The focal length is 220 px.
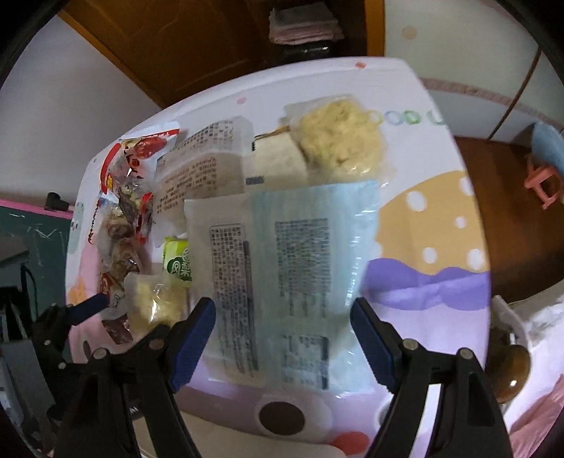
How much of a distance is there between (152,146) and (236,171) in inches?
4.81

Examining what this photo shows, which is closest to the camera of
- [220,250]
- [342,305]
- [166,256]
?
[342,305]

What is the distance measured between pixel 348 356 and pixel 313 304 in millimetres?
40

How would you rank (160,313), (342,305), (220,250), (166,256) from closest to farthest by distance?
(342,305)
(220,250)
(160,313)
(166,256)

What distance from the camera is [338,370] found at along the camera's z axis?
111 mm

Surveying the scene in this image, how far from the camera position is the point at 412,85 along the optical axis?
164 millimetres

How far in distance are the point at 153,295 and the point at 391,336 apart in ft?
0.584

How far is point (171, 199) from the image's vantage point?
0.160m

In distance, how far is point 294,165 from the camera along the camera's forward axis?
16.8 centimetres

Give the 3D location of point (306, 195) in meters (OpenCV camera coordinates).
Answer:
(0.013, -0.026, 0.117)

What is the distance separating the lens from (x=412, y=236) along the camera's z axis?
0.142m

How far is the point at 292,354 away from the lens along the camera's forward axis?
118mm

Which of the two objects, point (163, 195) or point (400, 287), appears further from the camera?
point (163, 195)

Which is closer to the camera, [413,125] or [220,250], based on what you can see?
[220,250]

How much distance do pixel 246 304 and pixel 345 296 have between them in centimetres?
5.9

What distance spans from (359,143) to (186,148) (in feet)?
0.466

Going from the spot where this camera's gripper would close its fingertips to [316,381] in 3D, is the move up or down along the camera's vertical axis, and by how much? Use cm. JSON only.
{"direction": "down", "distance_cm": 5.1}

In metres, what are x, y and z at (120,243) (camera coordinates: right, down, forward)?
(-0.175, 0.001, 0.184)

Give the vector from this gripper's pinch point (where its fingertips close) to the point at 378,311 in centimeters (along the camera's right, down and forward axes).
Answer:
(6.8, 1.3, 1.0)

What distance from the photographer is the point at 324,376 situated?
4.42 inches

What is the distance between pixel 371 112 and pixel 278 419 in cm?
29.4

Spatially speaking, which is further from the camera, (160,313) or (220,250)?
(160,313)

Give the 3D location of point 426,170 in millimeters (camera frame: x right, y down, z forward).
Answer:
(123, -61, 147)

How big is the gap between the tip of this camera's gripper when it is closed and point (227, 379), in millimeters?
79

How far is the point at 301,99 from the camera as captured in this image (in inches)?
7.62

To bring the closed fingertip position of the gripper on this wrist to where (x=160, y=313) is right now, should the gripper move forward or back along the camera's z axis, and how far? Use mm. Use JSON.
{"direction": "forward", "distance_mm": 26}

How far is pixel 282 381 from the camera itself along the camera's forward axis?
12.1cm
